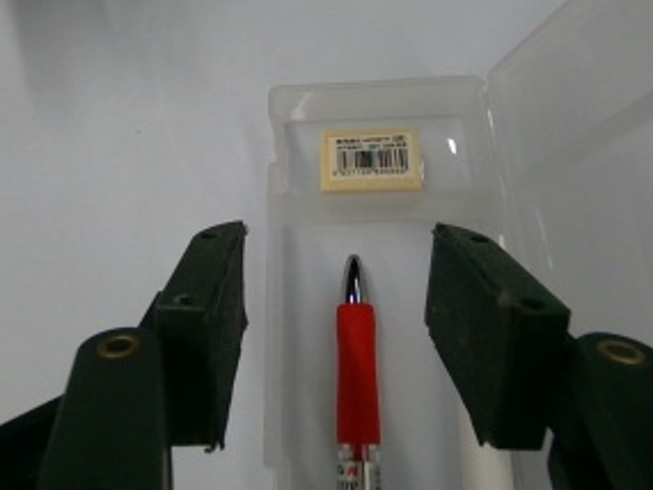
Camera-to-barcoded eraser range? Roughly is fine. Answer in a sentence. I'd estimate 16 centimetres.
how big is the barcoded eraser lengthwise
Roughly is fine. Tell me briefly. Roughly 3 centimetres at its longest.
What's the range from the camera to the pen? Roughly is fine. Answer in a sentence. It's about 14 centimetres away.
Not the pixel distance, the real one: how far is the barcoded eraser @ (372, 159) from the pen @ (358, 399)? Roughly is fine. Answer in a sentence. It's about 7 centimetres.
